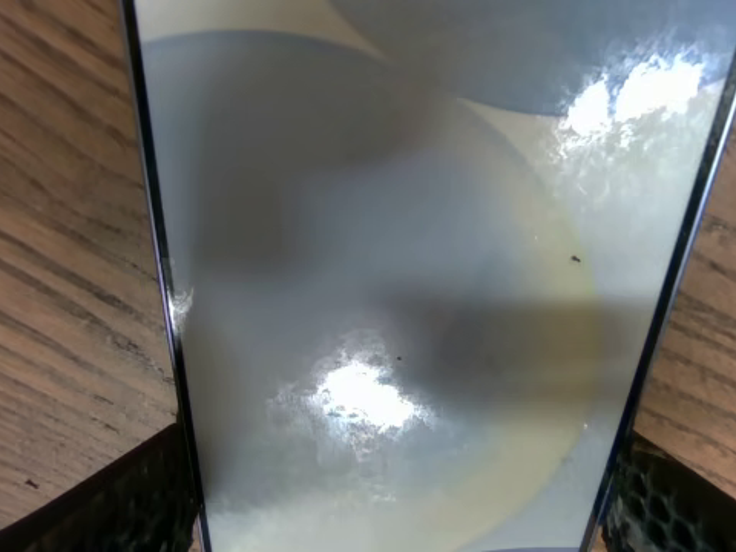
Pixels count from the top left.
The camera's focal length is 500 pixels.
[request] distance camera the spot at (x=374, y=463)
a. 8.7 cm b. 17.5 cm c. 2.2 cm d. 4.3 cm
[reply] a
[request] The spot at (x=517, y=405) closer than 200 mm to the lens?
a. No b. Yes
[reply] b
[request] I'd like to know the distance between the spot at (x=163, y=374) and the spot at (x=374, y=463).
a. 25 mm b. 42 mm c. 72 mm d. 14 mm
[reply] b
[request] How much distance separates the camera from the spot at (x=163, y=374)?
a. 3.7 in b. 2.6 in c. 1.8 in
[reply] a
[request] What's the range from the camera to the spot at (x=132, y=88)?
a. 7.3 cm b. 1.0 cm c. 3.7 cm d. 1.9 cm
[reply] a
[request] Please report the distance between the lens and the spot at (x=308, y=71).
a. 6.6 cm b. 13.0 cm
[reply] a
